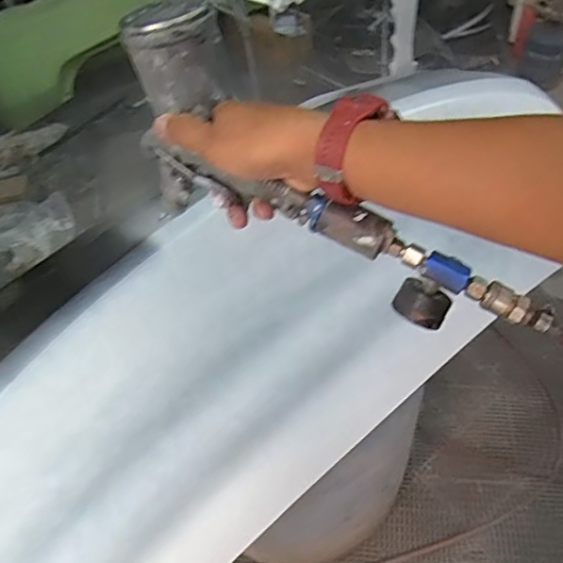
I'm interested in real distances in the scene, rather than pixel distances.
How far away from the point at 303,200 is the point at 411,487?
124.6 cm

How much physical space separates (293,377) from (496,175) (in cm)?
43.1

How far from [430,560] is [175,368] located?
3.496 ft

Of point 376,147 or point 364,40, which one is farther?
point 364,40

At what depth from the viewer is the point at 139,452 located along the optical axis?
0.607m

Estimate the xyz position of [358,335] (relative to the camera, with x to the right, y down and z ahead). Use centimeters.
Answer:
(10.2, 7.1, 70.1)

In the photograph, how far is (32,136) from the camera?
2.553 metres

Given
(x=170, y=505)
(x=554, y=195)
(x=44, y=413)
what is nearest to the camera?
(x=554, y=195)

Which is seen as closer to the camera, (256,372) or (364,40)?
(256,372)

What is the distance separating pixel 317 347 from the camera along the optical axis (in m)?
0.688

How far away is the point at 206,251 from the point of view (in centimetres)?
62.6

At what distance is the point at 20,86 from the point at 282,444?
244.1cm

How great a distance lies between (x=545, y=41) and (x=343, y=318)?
7.231 feet

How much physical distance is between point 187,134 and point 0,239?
77.75 inches

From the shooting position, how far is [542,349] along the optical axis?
5.237 feet

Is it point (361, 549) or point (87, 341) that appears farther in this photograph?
point (361, 549)

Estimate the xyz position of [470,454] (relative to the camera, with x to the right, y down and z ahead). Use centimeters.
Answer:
(53.2, 48.7, 149.8)

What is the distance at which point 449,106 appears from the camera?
771mm

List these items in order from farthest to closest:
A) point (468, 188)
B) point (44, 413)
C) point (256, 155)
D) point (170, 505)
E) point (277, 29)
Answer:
1. point (277, 29)
2. point (170, 505)
3. point (44, 413)
4. point (256, 155)
5. point (468, 188)

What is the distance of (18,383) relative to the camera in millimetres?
556

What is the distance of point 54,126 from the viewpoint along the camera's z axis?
2.614m

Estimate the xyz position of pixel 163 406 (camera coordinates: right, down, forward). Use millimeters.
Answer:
(-135, 144, 617)

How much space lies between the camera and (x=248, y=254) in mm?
646
